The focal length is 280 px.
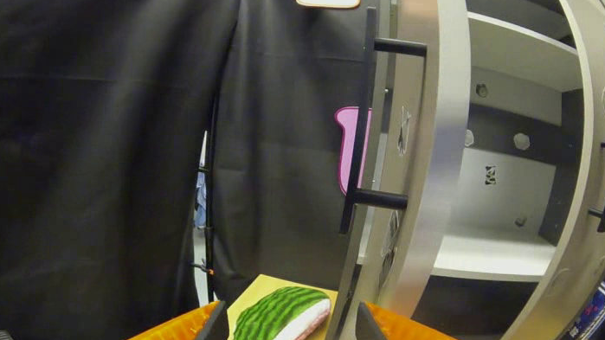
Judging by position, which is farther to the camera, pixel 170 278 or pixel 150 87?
pixel 170 278

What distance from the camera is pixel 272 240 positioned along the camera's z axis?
2.653ft

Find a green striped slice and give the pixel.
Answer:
(279, 323)

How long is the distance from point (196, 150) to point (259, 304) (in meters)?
0.45

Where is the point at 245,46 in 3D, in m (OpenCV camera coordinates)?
(-0.162, -0.408, 0.715)

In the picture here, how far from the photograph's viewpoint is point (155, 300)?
0.55m

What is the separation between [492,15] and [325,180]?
705 mm

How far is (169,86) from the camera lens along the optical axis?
0.54 metres

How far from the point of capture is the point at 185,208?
0.66 m

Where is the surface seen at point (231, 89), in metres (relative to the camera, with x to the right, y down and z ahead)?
(-0.195, -0.256, 0.722)

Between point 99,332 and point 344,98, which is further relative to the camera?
point 344,98

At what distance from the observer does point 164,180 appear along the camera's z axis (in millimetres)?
572

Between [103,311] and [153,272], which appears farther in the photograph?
[153,272]

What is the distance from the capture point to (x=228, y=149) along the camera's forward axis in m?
0.74

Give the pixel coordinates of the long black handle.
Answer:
(361, 123)

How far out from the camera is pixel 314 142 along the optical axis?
2.439 ft

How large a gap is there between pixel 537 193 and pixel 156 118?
3.012 feet

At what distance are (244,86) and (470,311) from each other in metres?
0.86

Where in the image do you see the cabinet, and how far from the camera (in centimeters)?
(506, 54), 39.9 centimeters

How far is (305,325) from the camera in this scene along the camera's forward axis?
48.4cm
